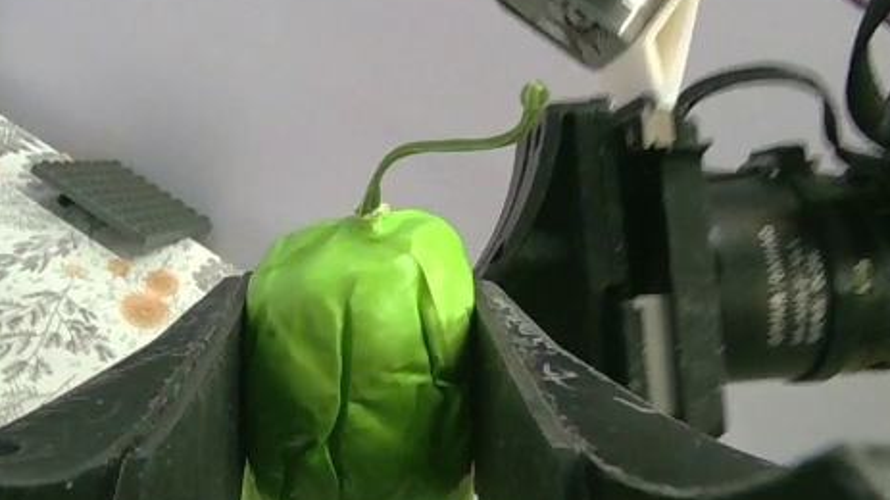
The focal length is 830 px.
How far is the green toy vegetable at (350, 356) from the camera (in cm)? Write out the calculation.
True size ≈ 3.3 cm
Endpoints: (247, 338), (465, 377)
Apparent size = √((465 − 247)² + (377 − 338)²) = 221 px
Distance = focal length × true size ÷ apparent size = 830 × 3.3 ÷ 221 = 12.4 cm
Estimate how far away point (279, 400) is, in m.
0.12
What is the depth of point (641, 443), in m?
0.08
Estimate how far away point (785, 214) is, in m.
0.21
